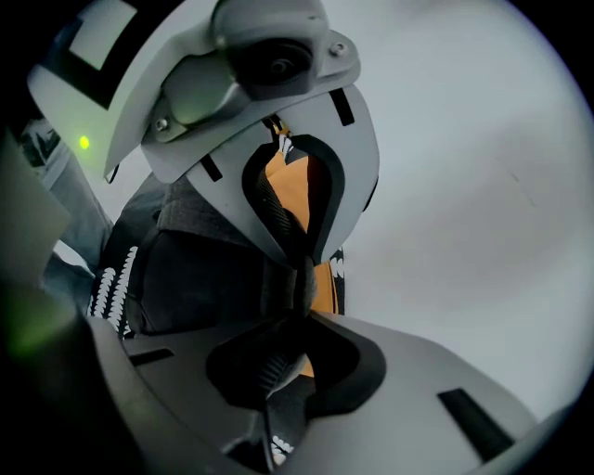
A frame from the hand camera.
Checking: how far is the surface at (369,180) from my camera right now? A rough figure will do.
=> 3 in
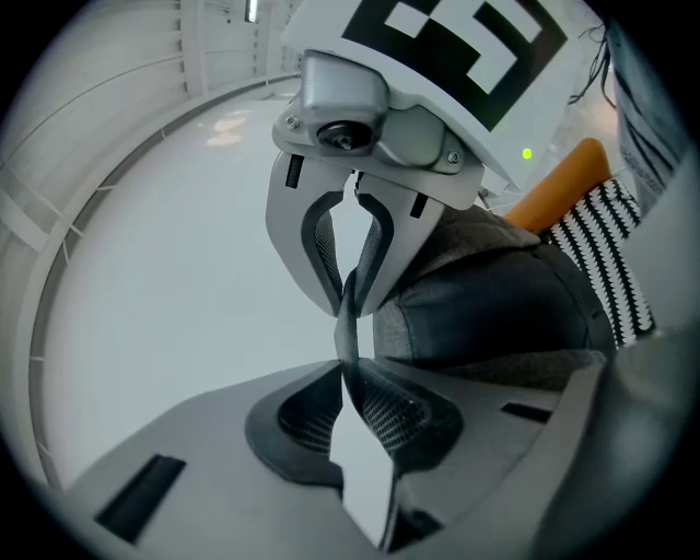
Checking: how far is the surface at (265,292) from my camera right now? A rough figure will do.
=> 17 in
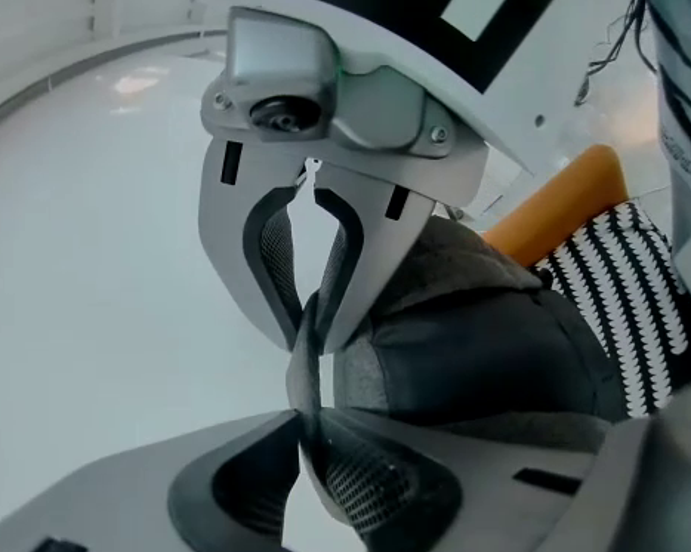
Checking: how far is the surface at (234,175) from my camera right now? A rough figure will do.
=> 4 in
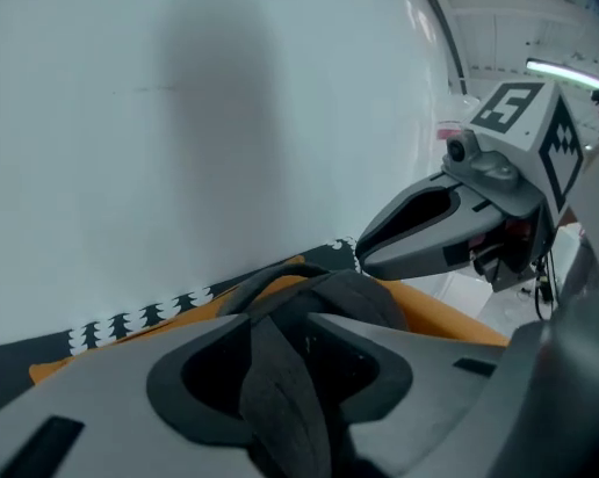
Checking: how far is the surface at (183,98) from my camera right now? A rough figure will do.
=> 8 in
